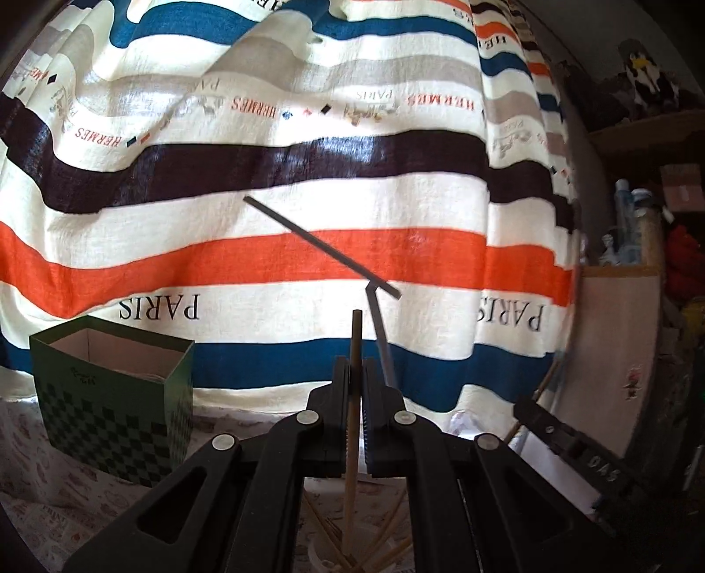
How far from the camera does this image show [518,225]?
311 mm

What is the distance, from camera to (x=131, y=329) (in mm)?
258

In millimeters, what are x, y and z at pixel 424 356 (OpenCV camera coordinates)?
(83, 70, 293)

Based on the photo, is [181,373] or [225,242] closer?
[181,373]

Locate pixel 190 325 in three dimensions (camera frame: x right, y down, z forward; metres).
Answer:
(-0.211, 0.040, 0.311)

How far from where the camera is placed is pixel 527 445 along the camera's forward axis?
1.165 feet

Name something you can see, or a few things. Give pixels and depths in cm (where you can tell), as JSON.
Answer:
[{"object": "brown wooden chopstick", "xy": [356, 334]}, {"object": "open green checkered box", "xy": [115, 397]}, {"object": "grey T-shaped bar", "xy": [322, 246], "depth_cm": 31.9}]

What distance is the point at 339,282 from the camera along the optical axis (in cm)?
34.1

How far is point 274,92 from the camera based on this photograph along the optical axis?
0.276 m

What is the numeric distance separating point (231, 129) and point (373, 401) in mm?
312

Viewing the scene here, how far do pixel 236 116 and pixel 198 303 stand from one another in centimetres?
24.0

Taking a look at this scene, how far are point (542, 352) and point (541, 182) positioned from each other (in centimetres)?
23.4

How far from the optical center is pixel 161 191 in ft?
0.709

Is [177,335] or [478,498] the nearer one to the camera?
[478,498]

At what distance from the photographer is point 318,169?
1.058 feet

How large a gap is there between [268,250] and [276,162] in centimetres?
12.4

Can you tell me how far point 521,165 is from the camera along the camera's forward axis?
0.301 metres

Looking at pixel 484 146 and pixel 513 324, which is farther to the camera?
pixel 513 324
